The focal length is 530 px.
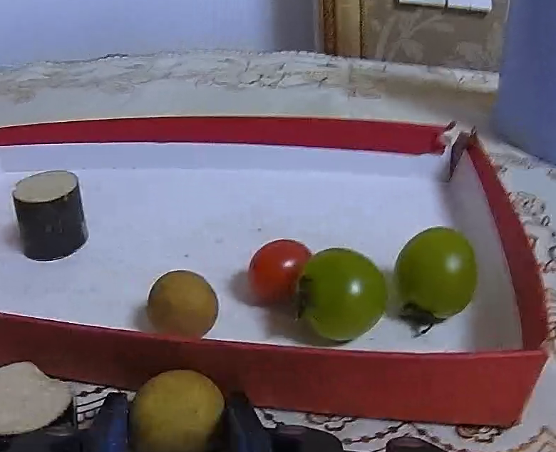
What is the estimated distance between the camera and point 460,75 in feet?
1.871

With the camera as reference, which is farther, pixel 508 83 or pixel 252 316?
pixel 508 83

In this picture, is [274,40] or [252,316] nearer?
[252,316]

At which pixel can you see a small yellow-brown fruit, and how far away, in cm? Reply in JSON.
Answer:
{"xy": [176, 412], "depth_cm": 12.5}

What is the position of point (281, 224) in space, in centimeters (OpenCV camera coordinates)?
(0.2, -0.1, 27.1)

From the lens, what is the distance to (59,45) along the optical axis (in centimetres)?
91.0

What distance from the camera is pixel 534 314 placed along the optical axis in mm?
169

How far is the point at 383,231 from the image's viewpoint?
26.4 centimetres

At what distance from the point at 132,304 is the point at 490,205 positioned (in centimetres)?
17.2

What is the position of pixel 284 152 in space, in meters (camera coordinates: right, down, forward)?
(0.004, -0.044, 0.315)

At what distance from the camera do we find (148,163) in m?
0.325

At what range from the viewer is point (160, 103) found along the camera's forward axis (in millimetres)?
460

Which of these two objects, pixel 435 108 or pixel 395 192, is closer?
pixel 395 192

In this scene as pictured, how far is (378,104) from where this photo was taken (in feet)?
1.496

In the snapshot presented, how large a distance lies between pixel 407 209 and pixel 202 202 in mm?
111

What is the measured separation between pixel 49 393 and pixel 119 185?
0.665 ft

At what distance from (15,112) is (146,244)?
32.4cm

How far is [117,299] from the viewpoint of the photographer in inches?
8.56
